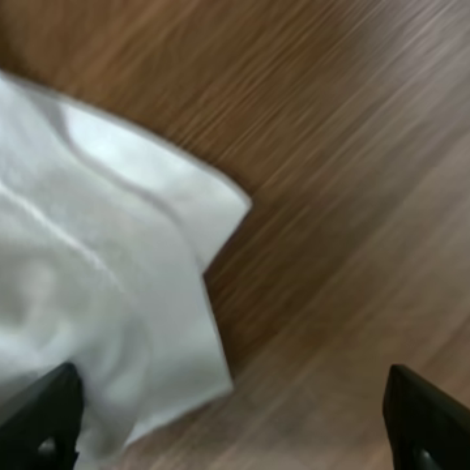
The alignment correction needed for the white fabric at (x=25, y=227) in the tool frame is 5.5 cm to the left and 2.5 cm up.
The fingertips would come level with the white fabric after a forward move of 3.1 cm.
